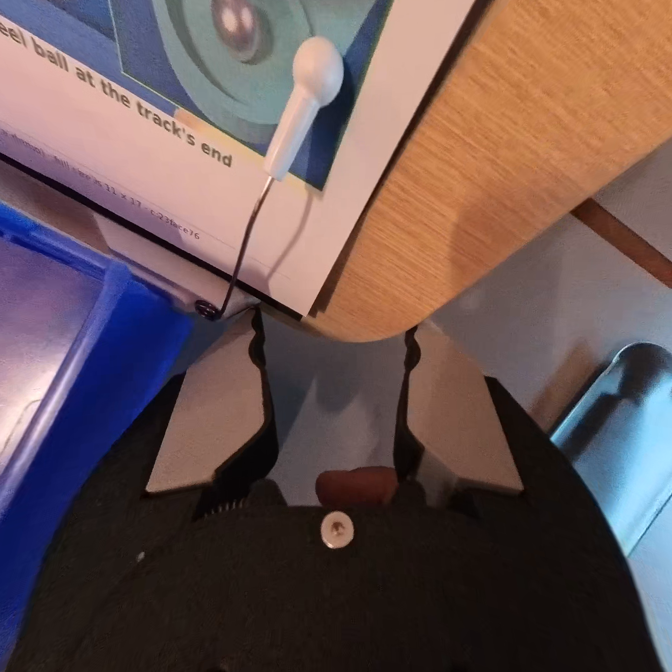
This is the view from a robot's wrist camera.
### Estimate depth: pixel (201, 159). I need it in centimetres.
About 7.8 cm.

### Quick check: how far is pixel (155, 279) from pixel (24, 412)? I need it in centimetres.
About 11.8 cm.

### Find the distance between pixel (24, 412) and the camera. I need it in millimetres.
About 148 mm.

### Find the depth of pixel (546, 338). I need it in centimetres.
About 20.9 cm.

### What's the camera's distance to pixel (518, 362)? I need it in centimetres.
About 20.4 cm.

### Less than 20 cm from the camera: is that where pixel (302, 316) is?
Yes.

